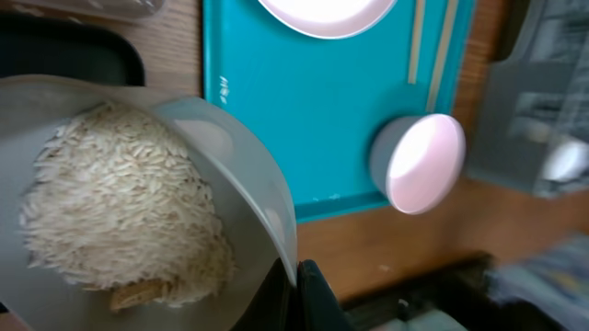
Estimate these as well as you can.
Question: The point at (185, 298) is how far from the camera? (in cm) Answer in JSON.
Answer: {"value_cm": 13.5}

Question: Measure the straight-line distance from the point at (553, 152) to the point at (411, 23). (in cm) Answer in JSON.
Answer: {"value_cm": 23.9}

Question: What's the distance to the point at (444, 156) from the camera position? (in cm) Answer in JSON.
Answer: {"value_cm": 37.5}

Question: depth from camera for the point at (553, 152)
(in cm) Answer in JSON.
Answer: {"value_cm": 36.5}

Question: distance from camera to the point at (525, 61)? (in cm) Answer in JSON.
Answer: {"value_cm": 37.5}

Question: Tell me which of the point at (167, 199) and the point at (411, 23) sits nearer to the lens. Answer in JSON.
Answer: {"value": "point at (167, 199)"}

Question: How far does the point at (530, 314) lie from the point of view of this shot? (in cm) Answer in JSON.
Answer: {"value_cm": 39.1}

